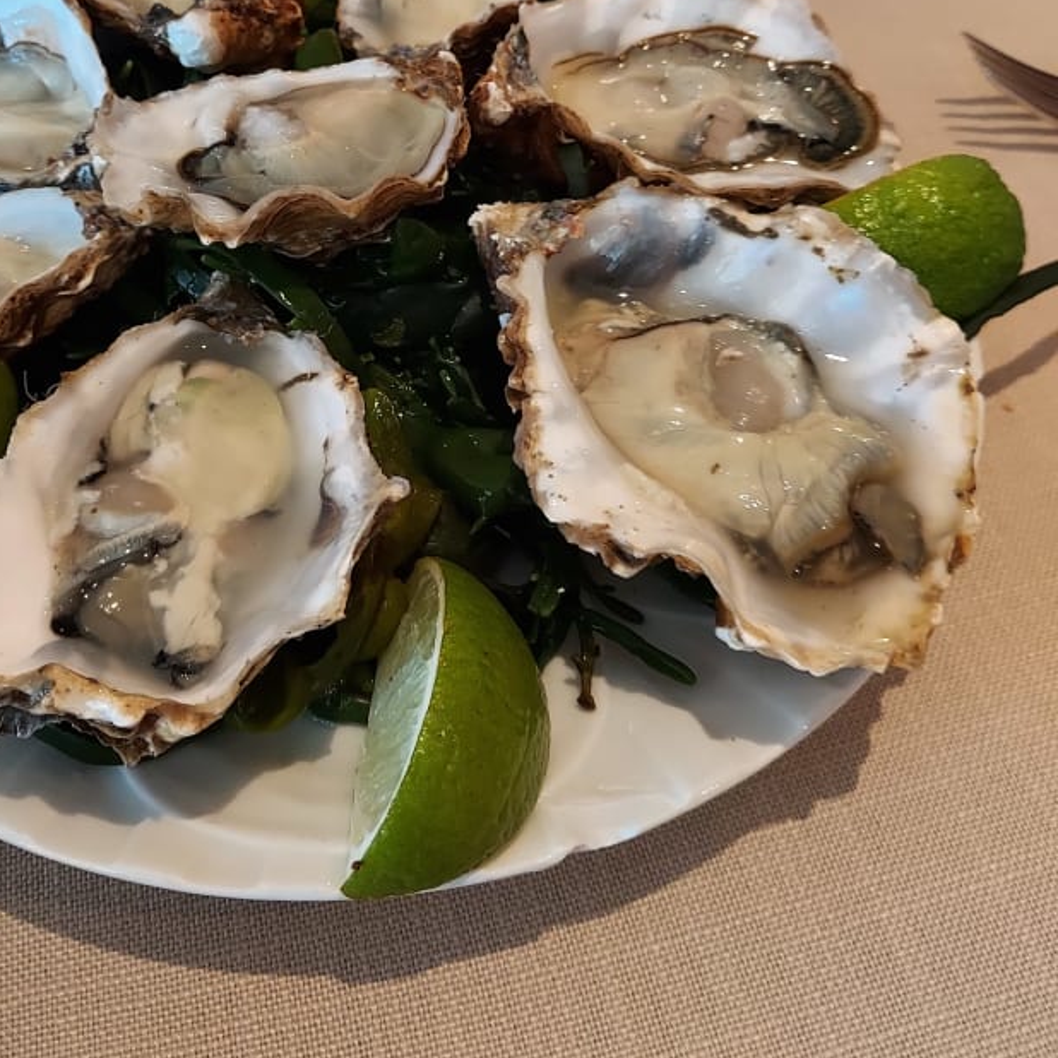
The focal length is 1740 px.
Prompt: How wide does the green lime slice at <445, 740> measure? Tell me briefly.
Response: Just about 3 cm.

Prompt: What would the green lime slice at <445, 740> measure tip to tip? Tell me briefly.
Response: Looks like 6 cm.

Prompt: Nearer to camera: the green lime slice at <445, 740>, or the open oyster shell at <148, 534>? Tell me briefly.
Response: The green lime slice sits closer.

